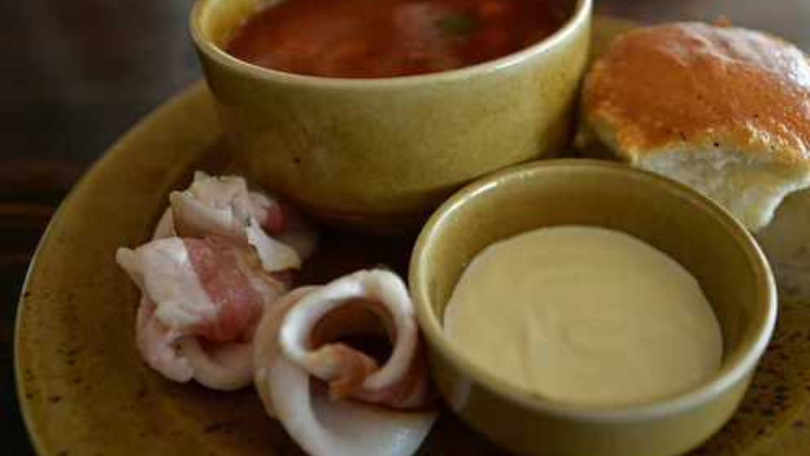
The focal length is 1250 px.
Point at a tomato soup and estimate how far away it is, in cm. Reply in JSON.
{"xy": [394, 26], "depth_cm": 39.2}
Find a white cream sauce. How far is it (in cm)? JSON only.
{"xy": [583, 317], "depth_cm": 33.3}
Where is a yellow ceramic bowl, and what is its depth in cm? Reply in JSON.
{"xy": [407, 115], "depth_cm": 33.9}
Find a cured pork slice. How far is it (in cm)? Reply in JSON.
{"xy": [345, 376], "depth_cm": 31.4}
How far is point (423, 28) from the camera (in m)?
0.390
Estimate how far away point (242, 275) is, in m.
0.344
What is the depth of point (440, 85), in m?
0.337
